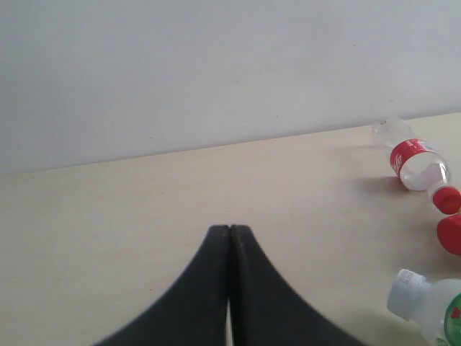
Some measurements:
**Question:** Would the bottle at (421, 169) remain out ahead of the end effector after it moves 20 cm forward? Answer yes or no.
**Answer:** yes

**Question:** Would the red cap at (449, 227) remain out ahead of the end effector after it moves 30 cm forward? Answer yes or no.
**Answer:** no

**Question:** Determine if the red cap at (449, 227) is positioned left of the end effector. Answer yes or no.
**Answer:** no

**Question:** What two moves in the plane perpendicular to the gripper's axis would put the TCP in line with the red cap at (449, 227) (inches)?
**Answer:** right: 9.1 in; down: 5.1 in

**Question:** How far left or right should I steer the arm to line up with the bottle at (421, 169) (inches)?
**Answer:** right: 10.0 in

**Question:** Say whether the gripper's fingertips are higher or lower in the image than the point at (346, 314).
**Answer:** higher

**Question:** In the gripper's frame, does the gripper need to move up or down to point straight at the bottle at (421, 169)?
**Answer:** down

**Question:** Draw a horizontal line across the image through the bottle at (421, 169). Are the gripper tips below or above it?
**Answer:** below

